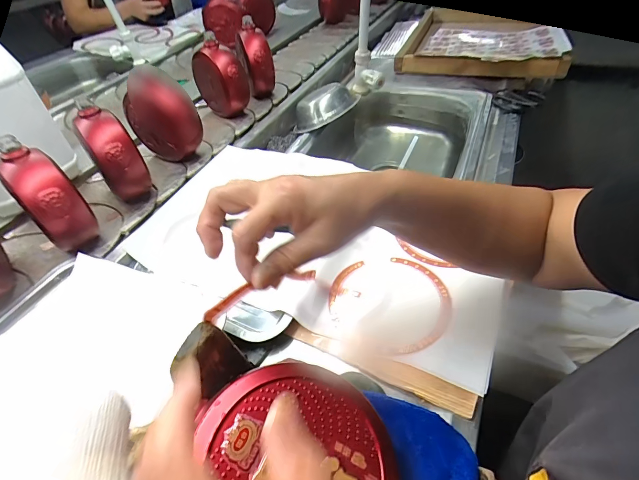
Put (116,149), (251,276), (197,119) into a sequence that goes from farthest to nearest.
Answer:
(197,119), (116,149), (251,276)

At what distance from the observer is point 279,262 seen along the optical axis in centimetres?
23.1

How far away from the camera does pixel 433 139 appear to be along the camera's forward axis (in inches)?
31.20

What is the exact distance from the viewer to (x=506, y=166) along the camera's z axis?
594 millimetres

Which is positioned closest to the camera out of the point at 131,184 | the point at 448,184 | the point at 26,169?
the point at 448,184

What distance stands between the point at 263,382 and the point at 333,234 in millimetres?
111

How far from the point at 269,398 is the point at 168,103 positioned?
21.37 inches

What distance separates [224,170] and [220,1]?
2.603 ft

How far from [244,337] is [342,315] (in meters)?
0.117

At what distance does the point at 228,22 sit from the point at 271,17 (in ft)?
0.612

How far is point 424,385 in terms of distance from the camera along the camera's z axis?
1.129ft

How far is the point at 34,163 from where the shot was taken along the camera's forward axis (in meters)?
0.434

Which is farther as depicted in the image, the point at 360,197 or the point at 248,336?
the point at 248,336

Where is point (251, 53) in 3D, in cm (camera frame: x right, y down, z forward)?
(-15.4, -42.4, 78.6)

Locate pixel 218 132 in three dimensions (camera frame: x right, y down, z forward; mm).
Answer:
(-217, -230, 740)

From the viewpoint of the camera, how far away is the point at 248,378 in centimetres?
23.5

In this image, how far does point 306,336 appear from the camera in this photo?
399 mm

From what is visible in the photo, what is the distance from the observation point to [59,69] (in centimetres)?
121.5

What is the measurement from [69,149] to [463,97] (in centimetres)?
83.8

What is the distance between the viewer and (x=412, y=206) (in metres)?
0.266

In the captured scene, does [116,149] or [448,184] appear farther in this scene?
[116,149]

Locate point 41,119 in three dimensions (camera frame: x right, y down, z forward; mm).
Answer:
(-452, -195, 561)
